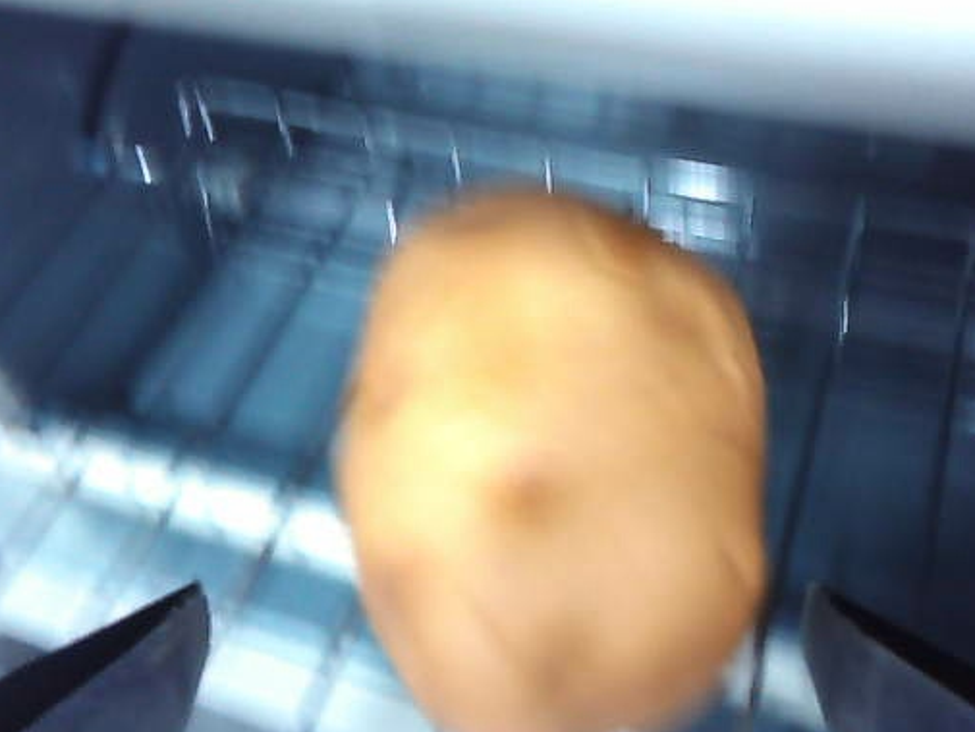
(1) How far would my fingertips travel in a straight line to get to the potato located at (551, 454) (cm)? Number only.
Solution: 3.4
